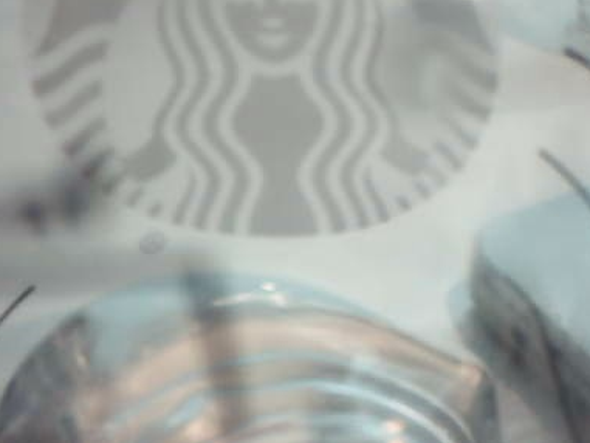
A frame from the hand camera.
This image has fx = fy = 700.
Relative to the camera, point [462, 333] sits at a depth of 152 mm.
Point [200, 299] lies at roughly 167 mm from the camera.
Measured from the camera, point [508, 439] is 131 mm away.
